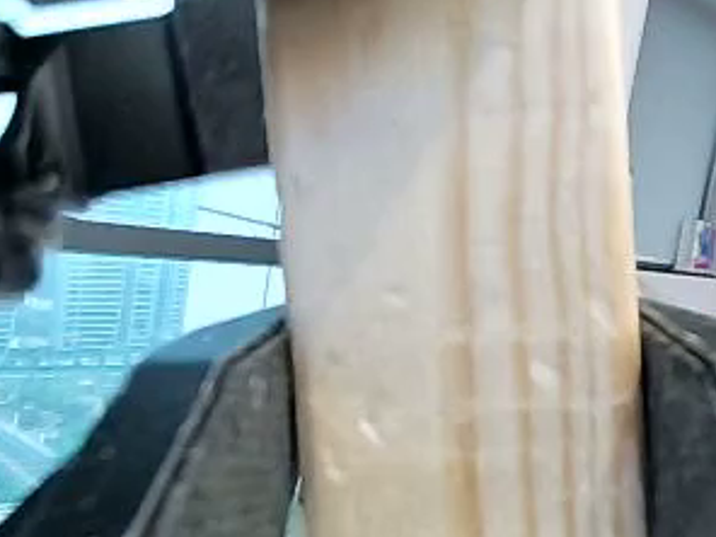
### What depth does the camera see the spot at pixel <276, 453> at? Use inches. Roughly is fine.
3 in

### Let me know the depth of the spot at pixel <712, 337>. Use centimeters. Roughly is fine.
8 cm

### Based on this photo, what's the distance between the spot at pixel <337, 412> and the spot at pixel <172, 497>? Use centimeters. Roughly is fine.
3 cm

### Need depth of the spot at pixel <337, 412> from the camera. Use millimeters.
88 mm

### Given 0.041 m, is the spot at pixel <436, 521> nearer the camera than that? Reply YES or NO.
NO

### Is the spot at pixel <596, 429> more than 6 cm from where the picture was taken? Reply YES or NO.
YES

